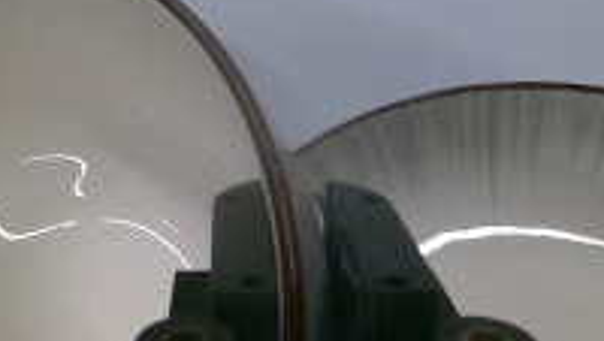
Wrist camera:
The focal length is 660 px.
Tell me how far into the scene the plate near (596, 227) sits, measured from the camera. Give it in meters. A rough figure will do. Return JSON. -> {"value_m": 0.18}
Which is further into the scene, the surface at (300, 25) or the surface at (436, 209)? Return JSON. -> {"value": "surface at (300, 25)"}
ok so the surface at (557, 279) and the surface at (282, 10), which one is further away from the camera in this shot
Return JSON. -> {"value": "surface at (282, 10)"}
ok so the surface at (391, 233) and the surface at (499, 34), which one is further away from the camera in this shot
Return JSON. -> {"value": "surface at (499, 34)"}
How far back from the lens is the surface at (572, 176)? Give it in meters. A rough figure will do. Return JSON. -> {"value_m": 0.18}
